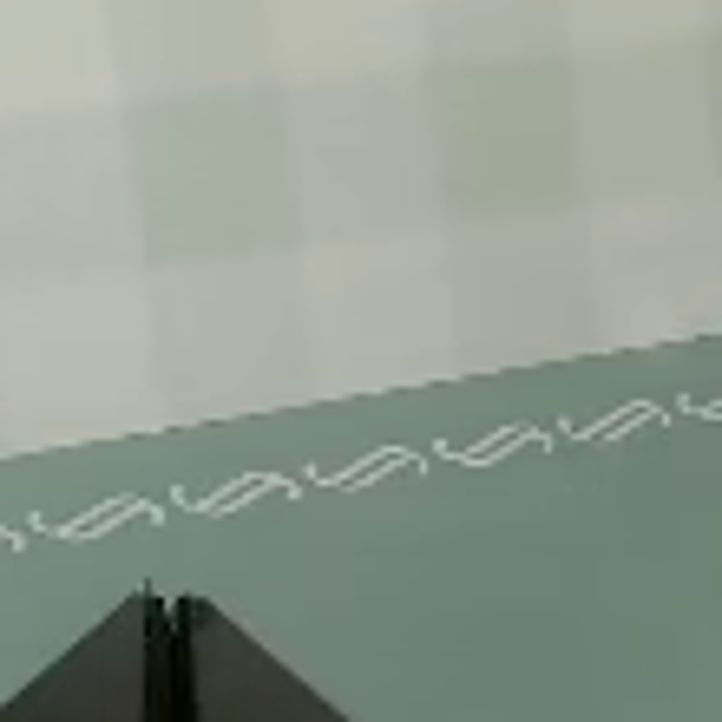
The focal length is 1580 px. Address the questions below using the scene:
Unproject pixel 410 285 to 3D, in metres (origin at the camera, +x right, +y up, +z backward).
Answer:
(0.012, 0.019, -0.399)

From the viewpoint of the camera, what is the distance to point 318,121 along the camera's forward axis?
1.276ft

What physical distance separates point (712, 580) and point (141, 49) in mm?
206

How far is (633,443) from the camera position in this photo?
422mm

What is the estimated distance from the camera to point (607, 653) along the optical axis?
0.422m

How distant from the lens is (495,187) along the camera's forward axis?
0.406 meters

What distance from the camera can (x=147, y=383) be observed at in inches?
14.85

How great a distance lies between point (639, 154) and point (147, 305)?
136 millimetres

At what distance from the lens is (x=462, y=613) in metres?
0.408

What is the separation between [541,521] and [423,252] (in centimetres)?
7.7

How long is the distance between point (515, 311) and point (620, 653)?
0.314 feet

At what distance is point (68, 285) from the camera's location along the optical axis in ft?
1.212

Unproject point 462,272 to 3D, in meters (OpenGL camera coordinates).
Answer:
(0.025, 0.022, -0.404)

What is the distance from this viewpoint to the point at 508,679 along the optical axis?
413 mm

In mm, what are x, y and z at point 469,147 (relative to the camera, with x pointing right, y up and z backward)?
(27, 54, -403)

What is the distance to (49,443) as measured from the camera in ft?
1.212

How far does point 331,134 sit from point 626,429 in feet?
0.363

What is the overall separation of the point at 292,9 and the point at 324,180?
4.2 cm
